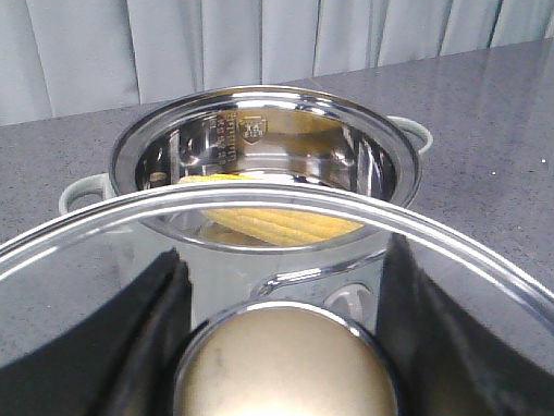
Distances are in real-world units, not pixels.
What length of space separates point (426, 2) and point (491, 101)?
211 millimetres

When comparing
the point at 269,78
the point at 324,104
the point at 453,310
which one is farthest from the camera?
the point at 269,78

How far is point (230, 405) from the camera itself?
0.093 meters

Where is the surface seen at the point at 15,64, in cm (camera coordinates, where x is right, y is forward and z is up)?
(-32.3, 66.9, 17.8)

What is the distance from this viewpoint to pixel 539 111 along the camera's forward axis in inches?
30.90

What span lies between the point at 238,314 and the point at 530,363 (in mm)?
51

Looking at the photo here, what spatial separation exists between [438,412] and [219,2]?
724mm

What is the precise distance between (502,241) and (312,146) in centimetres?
21.7

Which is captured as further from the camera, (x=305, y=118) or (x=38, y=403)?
(x=305, y=118)

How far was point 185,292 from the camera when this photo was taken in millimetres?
114

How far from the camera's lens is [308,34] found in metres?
0.820

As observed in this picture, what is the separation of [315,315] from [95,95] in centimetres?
70.1

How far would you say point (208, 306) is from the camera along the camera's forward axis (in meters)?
0.217

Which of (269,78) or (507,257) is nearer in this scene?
(507,257)

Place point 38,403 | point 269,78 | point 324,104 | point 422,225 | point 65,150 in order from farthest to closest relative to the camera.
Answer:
point 269,78, point 65,150, point 324,104, point 422,225, point 38,403

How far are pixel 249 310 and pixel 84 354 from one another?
0.113 feet

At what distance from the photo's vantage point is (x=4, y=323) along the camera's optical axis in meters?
0.415

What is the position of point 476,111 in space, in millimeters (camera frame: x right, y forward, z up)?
(297, 780, 143)

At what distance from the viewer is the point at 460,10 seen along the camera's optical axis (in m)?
0.919

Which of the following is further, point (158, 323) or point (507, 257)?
point (507, 257)

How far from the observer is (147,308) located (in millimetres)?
95

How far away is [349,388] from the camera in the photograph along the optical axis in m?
0.096

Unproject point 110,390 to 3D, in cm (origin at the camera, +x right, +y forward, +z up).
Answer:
(-2.3, 7.6, -2.5)
